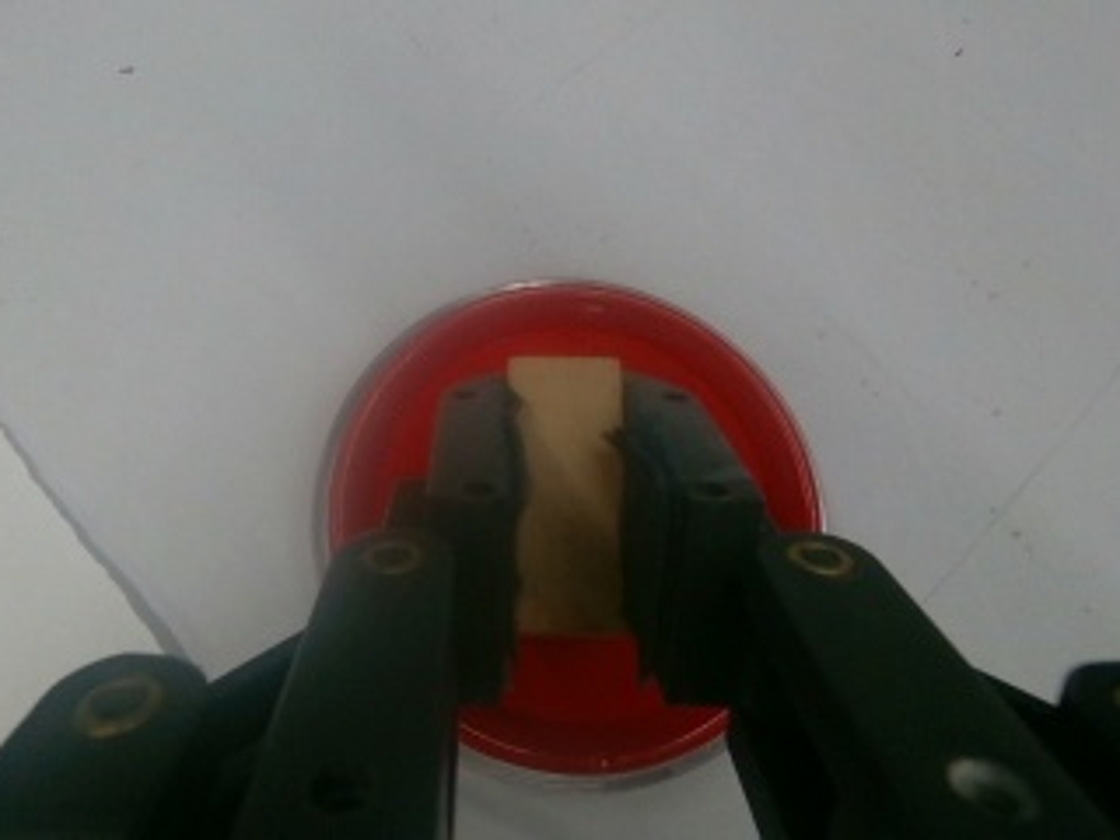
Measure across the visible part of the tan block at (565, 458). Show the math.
True span ≈ 3.5 cm
Edges: (564, 358), (568, 634)
Apparent span = √((568 − 564)² + (634 − 358)²) = 276 px
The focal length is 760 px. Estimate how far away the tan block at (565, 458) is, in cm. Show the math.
Depth = focal length × true span / apparent span = 760 × 3.5 / 276 = 9.6 cm
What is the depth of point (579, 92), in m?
0.16
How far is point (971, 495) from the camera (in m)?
0.14
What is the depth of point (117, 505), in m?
0.13
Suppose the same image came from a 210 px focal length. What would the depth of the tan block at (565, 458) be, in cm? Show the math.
Depth = focal length × true span / apparent span = 210 × 3.5 / 276 = 2.7 cm
